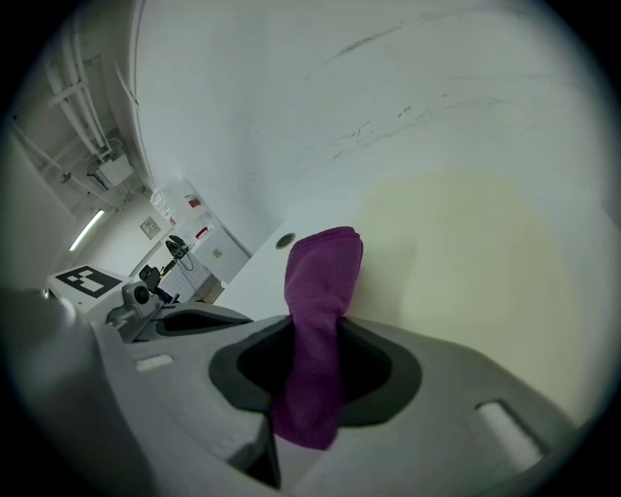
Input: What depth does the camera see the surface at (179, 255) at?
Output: 200.9 cm, roughly.
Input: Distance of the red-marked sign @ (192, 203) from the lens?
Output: Looks like 88.2 cm.
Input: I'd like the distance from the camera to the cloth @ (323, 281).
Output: That's 10.5 cm.
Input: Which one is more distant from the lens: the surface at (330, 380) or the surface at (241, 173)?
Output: I'd go with the surface at (241, 173).
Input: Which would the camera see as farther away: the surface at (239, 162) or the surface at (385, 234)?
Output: The surface at (239, 162) is further.
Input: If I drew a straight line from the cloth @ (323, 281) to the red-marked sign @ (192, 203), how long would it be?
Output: That's roughly 122.4 cm.
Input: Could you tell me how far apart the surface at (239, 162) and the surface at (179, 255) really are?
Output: About 257.8 cm apart.
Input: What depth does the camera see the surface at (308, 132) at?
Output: Roughly 27.1 cm from the viewpoint.
